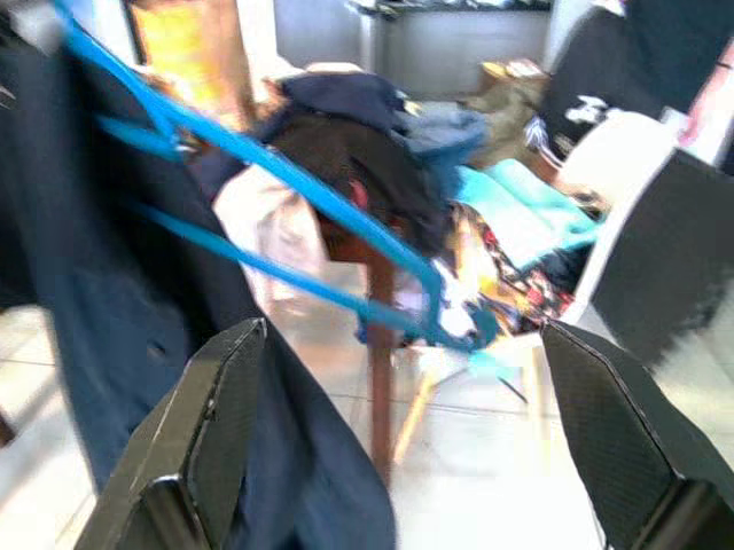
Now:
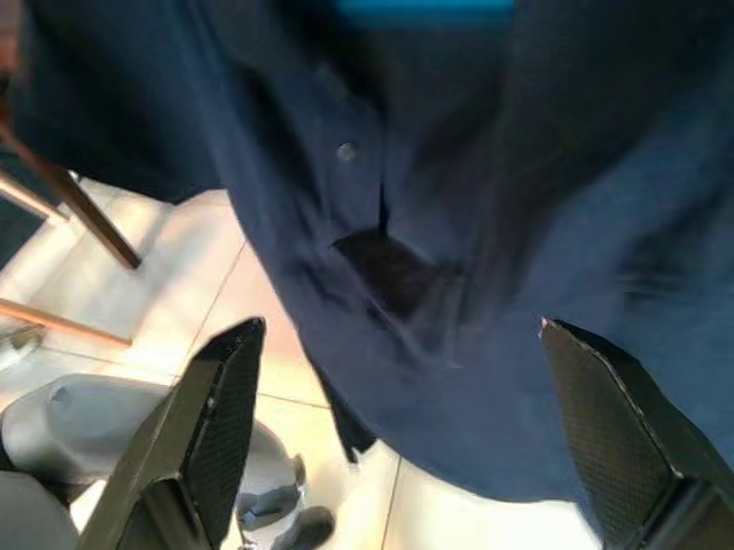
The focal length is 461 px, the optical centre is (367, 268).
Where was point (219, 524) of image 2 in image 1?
on the gripper
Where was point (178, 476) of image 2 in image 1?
on the gripper
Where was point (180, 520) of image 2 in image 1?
on the gripper
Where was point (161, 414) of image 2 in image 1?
on the gripper
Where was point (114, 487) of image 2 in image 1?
on the gripper
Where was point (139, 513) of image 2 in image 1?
on the gripper
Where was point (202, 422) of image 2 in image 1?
on the gripper
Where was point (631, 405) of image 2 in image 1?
on the gripper
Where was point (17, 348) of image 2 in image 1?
out of view
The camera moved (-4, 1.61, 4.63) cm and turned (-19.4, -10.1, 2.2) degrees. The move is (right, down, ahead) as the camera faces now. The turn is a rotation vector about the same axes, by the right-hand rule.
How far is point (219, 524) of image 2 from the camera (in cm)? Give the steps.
Match in image 1: it moves with the camera, so can't triangulate
Depth by eye ≈ 7.8 cm
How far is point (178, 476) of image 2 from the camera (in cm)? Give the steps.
Match in image 1: it moves with the camera, so can't triangulate
Depth by eye ≈ 6.5 cm
